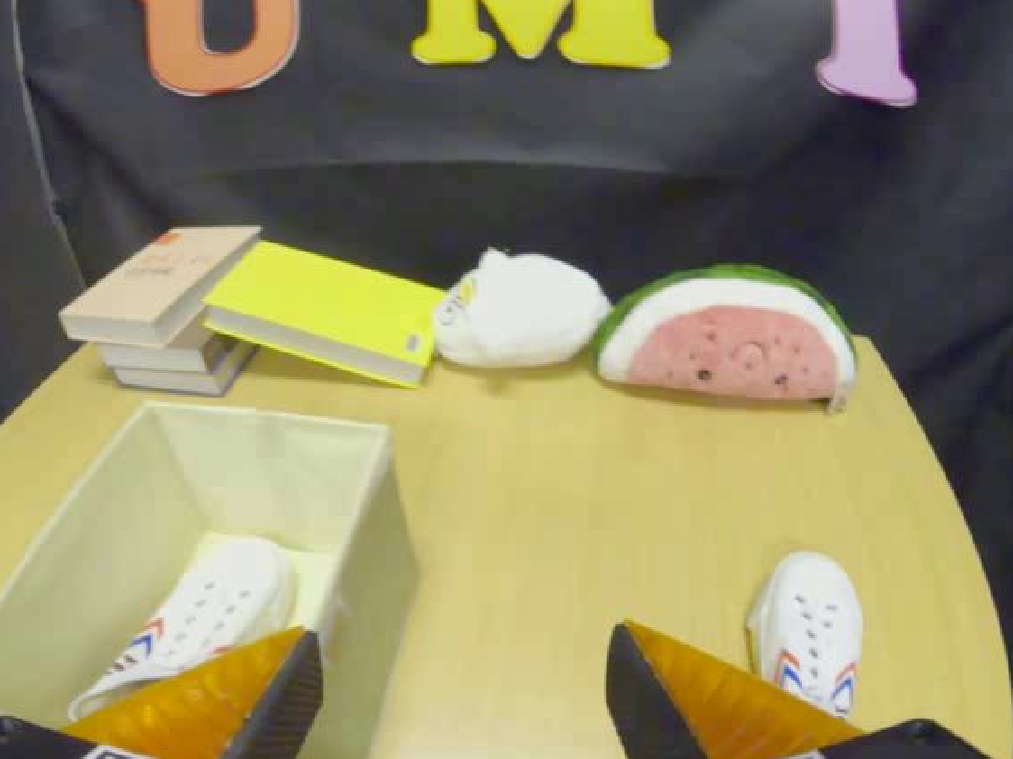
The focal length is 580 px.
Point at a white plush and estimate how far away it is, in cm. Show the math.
Location: (525, 307)
Edge pixels: (441, 304), (602, 317)
Size in pixels = √((602 - 441)² + (317 - 304)²) = 162 px
True size ≈ 17.9 cm
Distance = focal length · true size / size in pixels = 580 · 17.9 / 162 = 64.1 cm
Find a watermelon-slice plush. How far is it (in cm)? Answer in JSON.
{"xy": [725, 329], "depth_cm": 56.0}
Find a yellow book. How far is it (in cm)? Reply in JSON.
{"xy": [301, 301], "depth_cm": 63.9}
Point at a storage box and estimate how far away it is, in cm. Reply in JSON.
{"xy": [206, 473], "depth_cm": 41.5}
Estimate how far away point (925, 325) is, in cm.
80.4
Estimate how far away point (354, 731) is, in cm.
28.9
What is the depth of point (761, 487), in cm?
49.3
